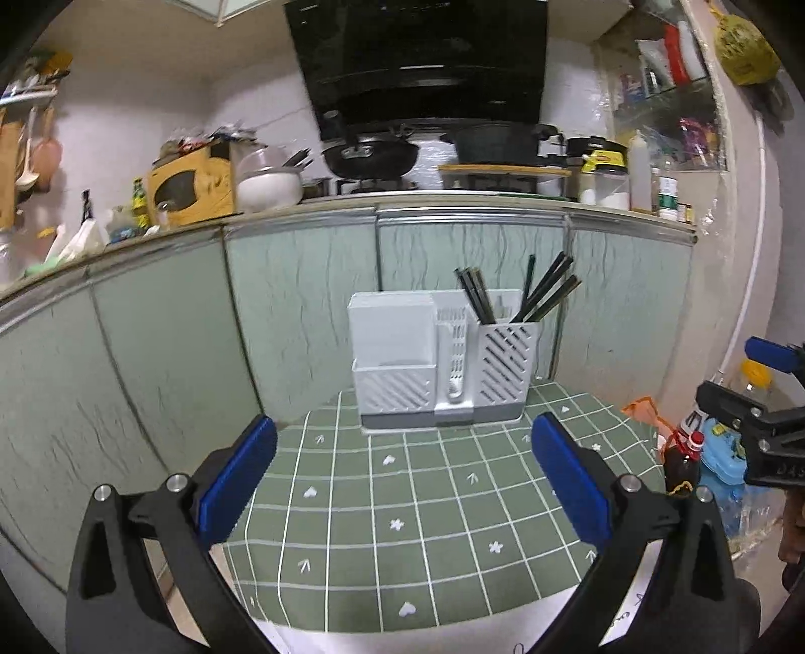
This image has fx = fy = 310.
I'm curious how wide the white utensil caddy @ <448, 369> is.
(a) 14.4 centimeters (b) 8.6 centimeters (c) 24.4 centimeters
c

